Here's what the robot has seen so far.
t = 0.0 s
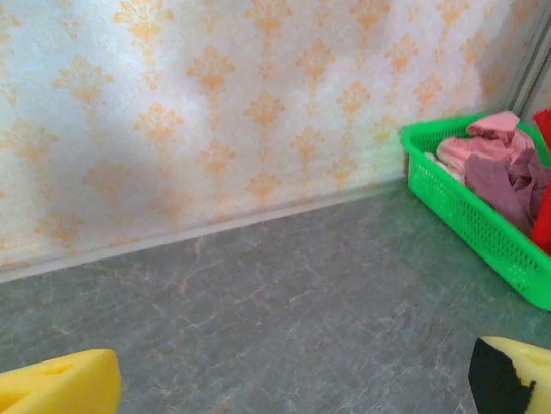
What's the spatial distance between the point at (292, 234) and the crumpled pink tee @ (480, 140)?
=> approximately 0.380 m
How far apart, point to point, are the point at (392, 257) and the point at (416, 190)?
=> approximately 0.156 m
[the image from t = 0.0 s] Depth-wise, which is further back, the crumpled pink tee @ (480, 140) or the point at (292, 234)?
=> the crumpled pink tee @ (480, 140)
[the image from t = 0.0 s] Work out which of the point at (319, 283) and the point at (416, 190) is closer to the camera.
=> the point at (319, 283)
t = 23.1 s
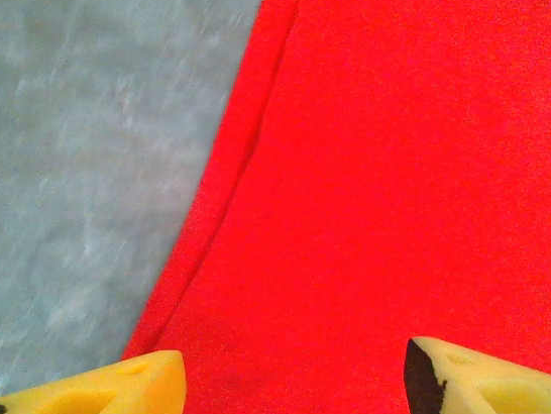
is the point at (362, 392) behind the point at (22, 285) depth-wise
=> yes
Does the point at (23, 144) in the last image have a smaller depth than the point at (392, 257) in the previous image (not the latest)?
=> yes
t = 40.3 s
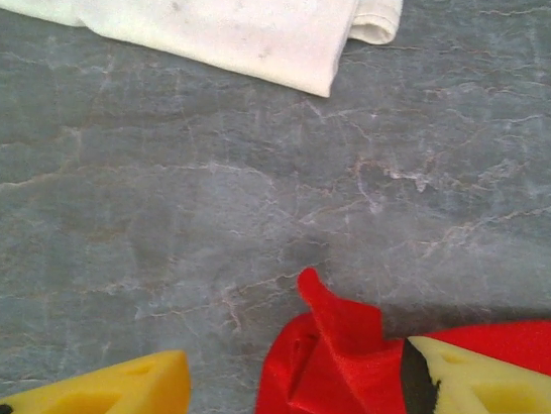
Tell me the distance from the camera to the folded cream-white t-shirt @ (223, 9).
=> approximately 0.195 m
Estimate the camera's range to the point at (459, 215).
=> approximately 0.188 m
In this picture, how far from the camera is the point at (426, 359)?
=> approximately 0.077 m
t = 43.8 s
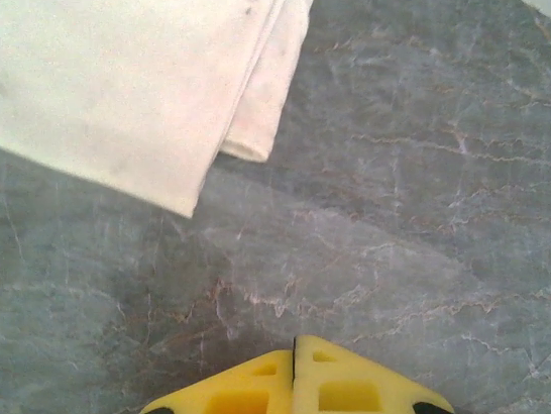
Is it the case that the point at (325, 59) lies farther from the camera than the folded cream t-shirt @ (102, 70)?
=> yes
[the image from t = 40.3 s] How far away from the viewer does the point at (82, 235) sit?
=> approximately 0.198 m
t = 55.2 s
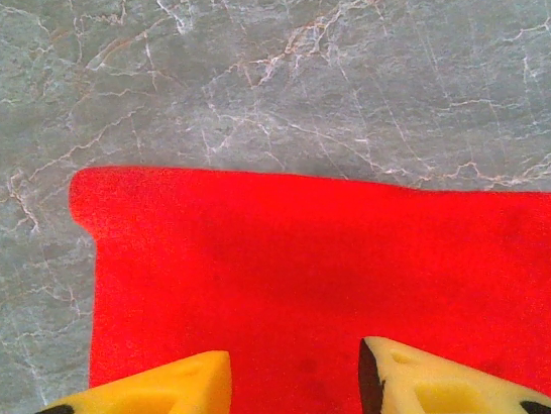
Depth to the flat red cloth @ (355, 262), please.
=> approximately 0.125 m
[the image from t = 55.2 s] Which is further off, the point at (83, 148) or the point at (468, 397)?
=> the point at (83, 148)
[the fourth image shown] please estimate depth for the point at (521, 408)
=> approximately 0.228 m
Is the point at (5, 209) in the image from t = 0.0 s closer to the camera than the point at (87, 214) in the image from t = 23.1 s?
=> no
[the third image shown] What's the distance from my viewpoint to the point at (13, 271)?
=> approximately 0.198 m
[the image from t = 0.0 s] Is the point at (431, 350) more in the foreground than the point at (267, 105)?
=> yes
